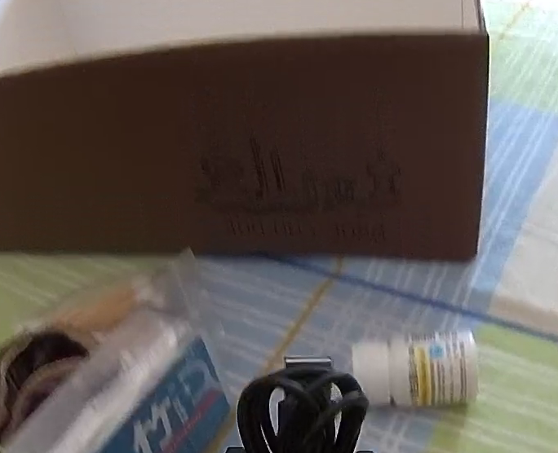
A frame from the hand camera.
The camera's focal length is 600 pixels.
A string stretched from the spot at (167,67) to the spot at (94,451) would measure 15 cm.
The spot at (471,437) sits 22 cm from the camera.
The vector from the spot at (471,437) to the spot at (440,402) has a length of 2 cm.
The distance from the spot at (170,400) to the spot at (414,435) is 9 cm.
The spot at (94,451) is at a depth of 18 cm.
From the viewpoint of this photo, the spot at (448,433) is 22 cm away.
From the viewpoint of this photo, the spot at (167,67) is 24 cm away.
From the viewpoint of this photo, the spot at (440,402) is 22 cm away.
